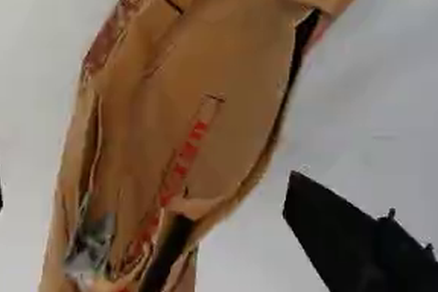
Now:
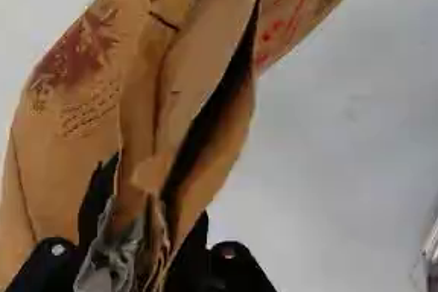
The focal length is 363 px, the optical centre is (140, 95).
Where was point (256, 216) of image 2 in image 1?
out of view
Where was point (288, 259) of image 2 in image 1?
out of view
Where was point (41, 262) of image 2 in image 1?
on the gripper
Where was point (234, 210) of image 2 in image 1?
out of view
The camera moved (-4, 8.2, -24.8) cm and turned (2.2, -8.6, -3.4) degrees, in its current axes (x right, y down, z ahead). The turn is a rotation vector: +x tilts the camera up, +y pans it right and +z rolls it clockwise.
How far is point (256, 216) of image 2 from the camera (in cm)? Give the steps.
In image 1: out of view, so can't triangulate
Depth ≈ 73.8 cm
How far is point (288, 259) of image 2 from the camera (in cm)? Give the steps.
In image 1: out of view, so can't triangulate
Depth ≈ 74.9 cm
